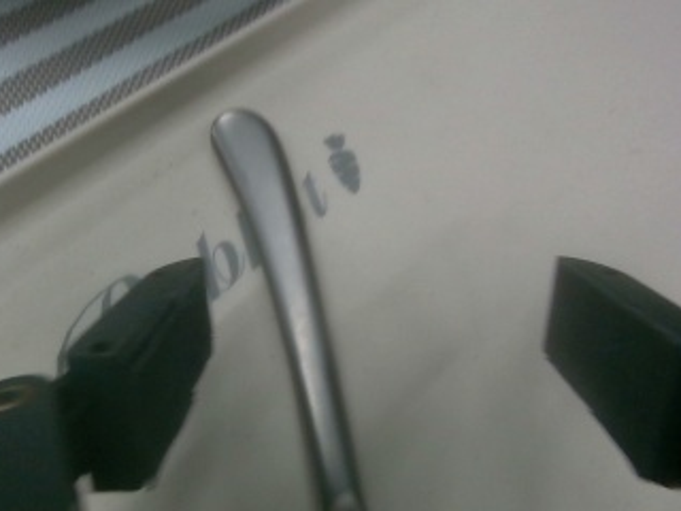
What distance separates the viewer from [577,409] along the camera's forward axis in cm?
12.3

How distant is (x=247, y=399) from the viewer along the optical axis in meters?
0.115

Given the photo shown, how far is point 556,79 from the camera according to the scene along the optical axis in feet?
0.521

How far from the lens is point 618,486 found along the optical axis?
11.9cm

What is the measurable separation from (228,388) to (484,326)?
70 millimetres

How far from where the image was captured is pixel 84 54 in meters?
0.145

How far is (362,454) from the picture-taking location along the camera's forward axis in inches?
4.50

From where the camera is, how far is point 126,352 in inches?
2.55

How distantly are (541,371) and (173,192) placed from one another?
113 mm

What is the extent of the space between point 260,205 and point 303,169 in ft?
0.056

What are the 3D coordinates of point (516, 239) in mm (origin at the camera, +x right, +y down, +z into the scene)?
(52, -5, 137)

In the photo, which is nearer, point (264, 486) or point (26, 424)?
point (26, 424)

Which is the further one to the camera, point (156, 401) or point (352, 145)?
point (352, 145)

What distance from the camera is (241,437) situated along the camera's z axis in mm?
112

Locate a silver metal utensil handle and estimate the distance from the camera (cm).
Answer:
(288, 277), 12.6 cm

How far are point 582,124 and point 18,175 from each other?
0.168m

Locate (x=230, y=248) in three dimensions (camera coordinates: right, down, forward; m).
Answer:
(-0.030, -0.002, 0.127)
